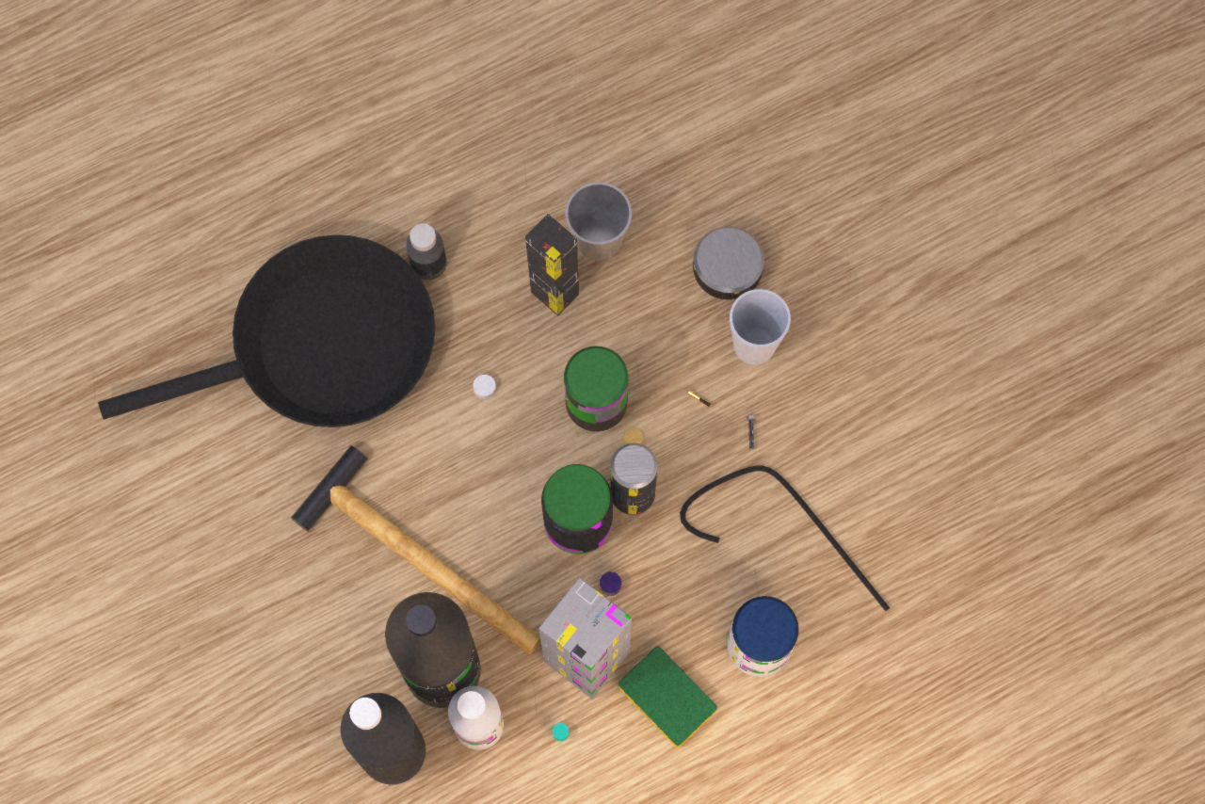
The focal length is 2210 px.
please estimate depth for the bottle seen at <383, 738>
2.30 m
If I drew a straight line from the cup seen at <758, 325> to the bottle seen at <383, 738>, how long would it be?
0.70 m
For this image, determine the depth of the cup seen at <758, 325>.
2.65 m
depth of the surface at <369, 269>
2.68 m
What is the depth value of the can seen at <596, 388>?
2.53 m
